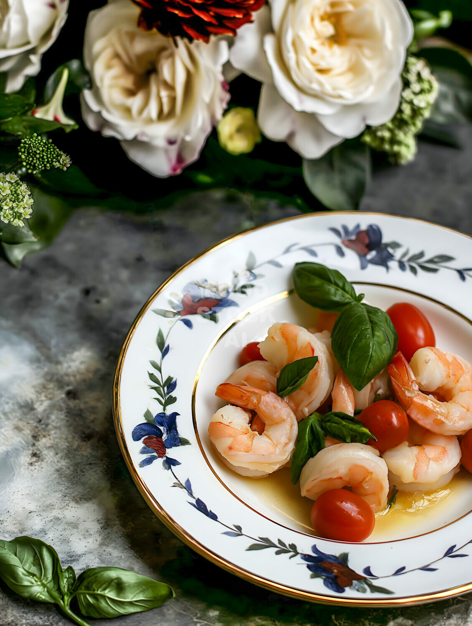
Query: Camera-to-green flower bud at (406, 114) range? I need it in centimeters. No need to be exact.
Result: Approximately 54 cm
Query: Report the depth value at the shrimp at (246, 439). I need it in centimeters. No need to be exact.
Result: Approximately 40 cm
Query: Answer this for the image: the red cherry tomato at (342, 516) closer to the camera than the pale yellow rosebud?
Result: Yes
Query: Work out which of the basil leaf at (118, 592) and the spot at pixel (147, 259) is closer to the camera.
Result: The basil leaf at (118, 592)
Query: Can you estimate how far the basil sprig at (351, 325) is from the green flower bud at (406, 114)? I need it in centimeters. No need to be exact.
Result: Approximately 17 cm
